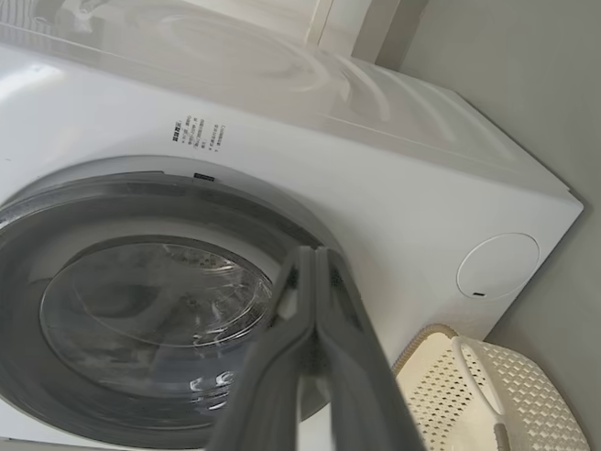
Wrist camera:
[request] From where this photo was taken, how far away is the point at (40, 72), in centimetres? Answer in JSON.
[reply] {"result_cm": 35.3}
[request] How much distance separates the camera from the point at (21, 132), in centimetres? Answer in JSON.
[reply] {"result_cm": 37.9}
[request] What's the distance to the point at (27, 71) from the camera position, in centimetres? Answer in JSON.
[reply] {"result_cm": 35.2}
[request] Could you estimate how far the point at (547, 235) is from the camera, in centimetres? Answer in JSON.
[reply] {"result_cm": 51.0}
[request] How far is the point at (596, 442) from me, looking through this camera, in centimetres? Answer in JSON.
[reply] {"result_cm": 46.5}
